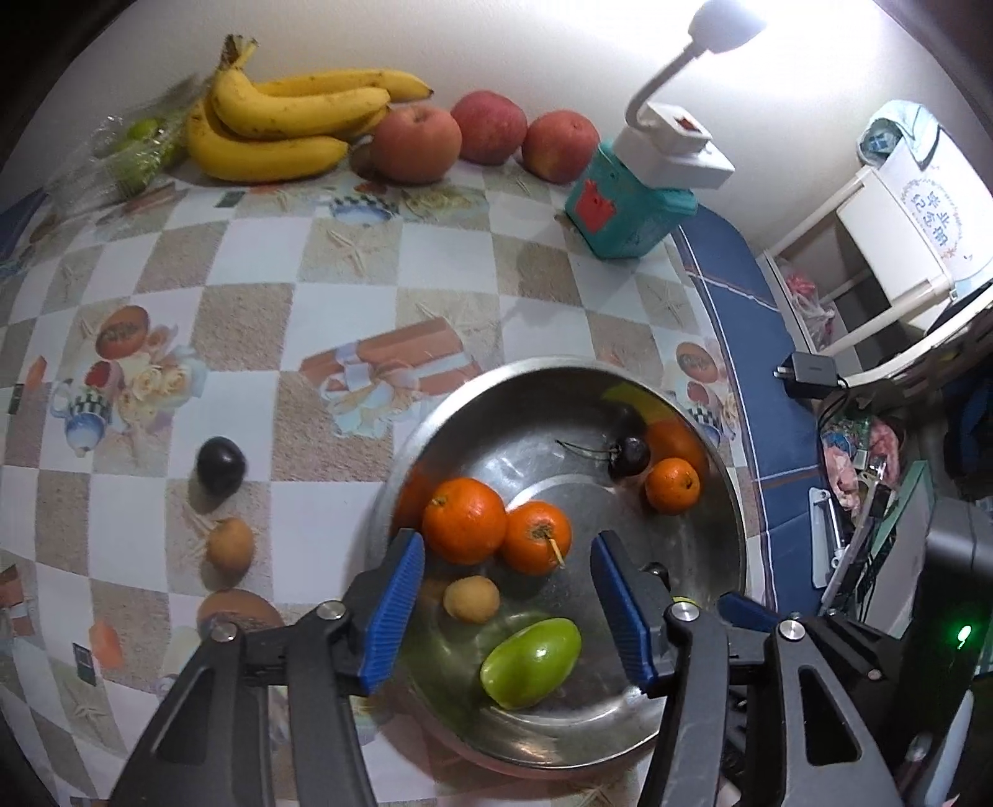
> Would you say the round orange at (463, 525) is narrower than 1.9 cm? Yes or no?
No.
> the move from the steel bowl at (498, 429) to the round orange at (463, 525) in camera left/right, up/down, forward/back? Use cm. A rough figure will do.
Left by 1 cm / down by 4 cm / back by 5 cm.
